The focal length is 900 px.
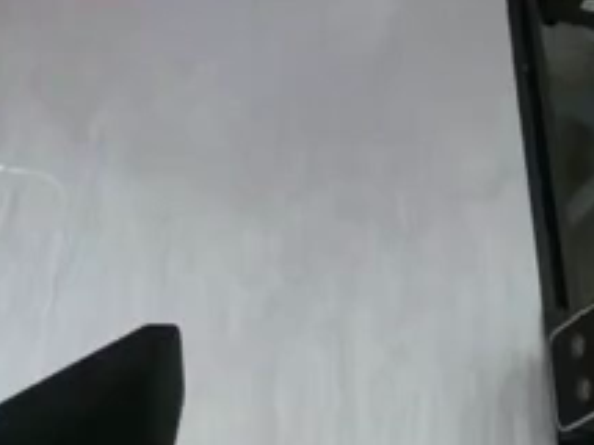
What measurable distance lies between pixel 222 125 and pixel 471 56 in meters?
0.142

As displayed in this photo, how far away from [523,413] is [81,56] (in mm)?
251

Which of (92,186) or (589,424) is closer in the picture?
(589,424)

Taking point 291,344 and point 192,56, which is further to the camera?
point 192,56

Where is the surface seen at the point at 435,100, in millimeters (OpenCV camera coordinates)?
(70, -61, 443)

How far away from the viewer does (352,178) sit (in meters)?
0.410

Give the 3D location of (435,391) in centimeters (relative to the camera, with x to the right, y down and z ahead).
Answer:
(5.7, 6.9, 36.4)

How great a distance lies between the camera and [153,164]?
1.290 ft

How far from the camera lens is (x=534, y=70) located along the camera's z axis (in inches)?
18.48

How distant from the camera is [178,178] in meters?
0.392

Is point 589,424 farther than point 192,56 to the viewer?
No

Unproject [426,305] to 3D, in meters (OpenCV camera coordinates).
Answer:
(0.056, 0.036, 0.384)

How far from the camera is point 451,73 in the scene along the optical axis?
1.494ft

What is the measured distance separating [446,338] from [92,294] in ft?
0.478

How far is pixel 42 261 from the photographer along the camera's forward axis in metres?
0.361

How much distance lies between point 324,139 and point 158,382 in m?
0.326

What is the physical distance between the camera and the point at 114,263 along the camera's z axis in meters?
0.366

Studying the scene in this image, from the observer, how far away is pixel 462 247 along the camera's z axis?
1.320 feet

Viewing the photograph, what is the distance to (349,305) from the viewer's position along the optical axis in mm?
377

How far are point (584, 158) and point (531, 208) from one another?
102.0cm

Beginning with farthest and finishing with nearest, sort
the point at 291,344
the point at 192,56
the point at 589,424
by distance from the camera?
the point at 192,56, the point at 291,344, the point at 589,424

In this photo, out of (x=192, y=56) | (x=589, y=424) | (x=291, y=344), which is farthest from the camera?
(x=192, y=56)

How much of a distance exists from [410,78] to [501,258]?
106 millimetres
